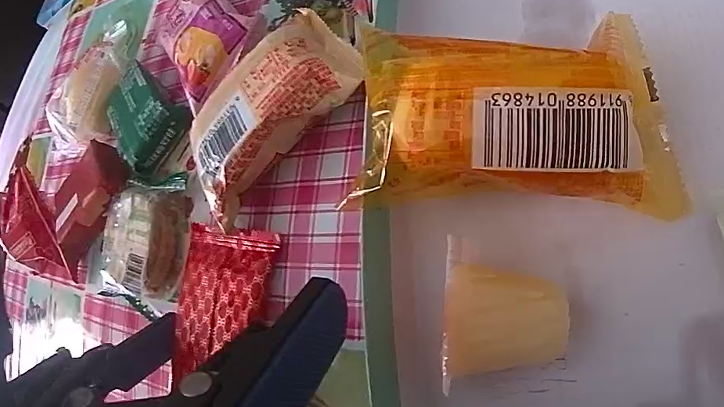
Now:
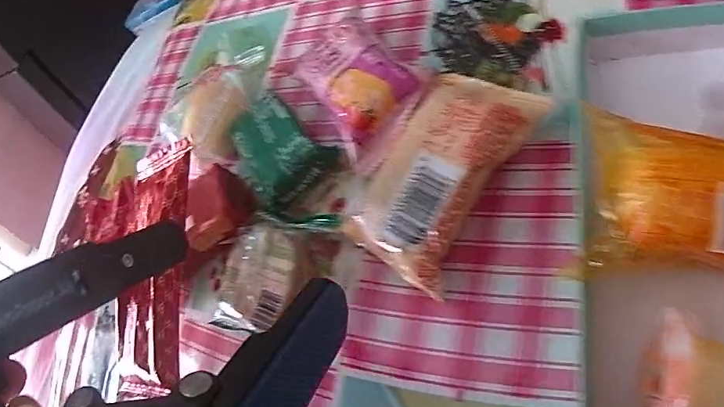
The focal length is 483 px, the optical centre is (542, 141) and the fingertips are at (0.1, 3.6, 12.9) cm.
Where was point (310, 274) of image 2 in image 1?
[170, 233]
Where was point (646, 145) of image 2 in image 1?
[401, 56]
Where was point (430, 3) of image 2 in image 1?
out of view
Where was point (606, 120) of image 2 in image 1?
[374, 37]
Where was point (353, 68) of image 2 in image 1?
[192, 26]
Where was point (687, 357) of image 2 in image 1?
[449, 289]
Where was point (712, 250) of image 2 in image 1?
[475, 167]
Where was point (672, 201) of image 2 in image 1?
[424, 115]
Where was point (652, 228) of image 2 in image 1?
[400, 146]
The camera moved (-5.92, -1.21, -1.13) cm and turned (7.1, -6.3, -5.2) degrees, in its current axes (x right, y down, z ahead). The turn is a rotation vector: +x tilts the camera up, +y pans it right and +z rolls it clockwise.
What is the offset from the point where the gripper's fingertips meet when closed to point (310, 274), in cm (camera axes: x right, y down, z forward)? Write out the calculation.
In image 1: (170, 233)
Lens distortion: too large to triangulate
Depth by eye ~ 21.0 cm
Right of the camera ~ -11.4 cm
Down from the camera ~ 6.5 cm
From the fingertips = (right, down, depth) - fingertips = (-11.4, 6.5, 21.0) - (0.1, 3.6, 12.9) = (-11.5, 2.9, 8.1) cm
Between the fingers? no
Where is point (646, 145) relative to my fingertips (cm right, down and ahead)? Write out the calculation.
In image 1: (401, 56)
Lens distortion: small
With the camera's turn undone = (401, 56) rotated by (-7.1, 6.3, 5.2) degrees = (464, 108)
Parallax in x = 464 - 646 = -182 px
Pixels from centre = 464 - 542 = -78 px
Depth = (focal length * move right - pixels from centre * move ahead) / parallax = (483 * (-5.92) - (-78) * (-1.13)) / (-182) = (-2859.36 - 88.14) / (-182) = -2947.5 / (-182) = 16.2 cm
Right of the camera = (x - centre x) * depth / focal length = (646 - 542) * 16.2 / 483 = 3.5 cm
Down from the camera = (y - centre y) * depth / focal length = (145 - 141) * 16.2 / 483 = 0.1 cm
From the fingertips = (right, down, depth) - fingertips = (3.5, 0.1, 16.2) - (0.1, 3.6, 12.9) = (3.4, -3.5, 3.3) cm
Between the fingers? no
